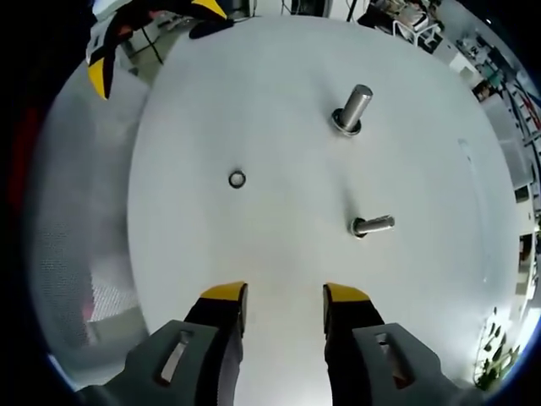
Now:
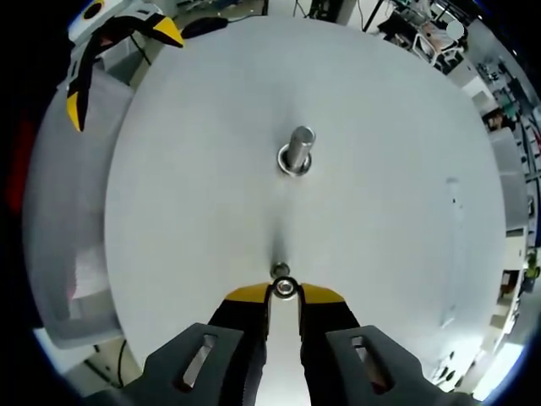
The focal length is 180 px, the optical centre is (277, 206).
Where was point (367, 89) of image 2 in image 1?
[377, 69]
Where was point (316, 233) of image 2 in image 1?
[378, 186]
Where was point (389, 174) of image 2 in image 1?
[416, 135]
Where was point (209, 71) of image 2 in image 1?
[233, 60]
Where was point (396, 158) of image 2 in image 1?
[417, 122]
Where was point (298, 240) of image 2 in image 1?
[365, 195]
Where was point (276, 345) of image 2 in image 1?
hidden
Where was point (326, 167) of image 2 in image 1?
[369, 129]
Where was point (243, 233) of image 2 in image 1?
[312, 194]
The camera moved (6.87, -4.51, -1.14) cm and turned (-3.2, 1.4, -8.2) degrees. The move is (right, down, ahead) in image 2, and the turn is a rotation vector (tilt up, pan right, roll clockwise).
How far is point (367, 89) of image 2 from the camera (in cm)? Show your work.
In image 1: (377, 69)
Lens distortion: too large to triangulate
Depth ≈ 23.0 cm
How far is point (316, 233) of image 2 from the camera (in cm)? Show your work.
In image 1: (378, 186)
Lens distortion: too large to triangulate
Depth ≈ 19.1 cm
